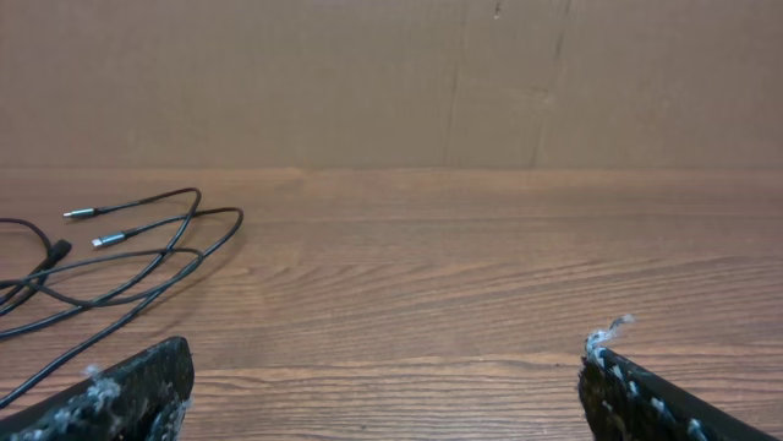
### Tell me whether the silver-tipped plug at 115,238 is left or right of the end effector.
Left

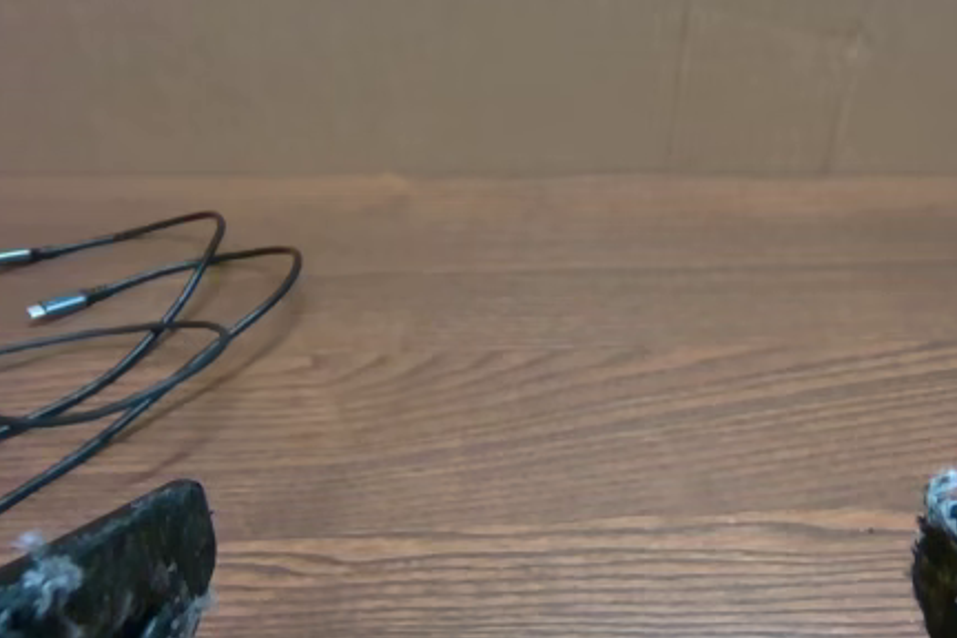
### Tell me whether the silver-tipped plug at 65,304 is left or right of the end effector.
Left

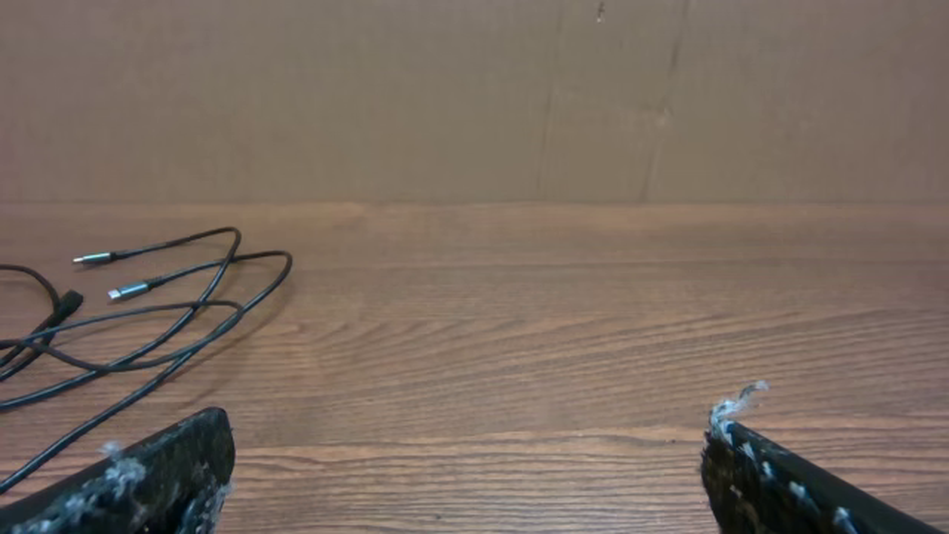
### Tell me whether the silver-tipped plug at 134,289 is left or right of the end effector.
Left

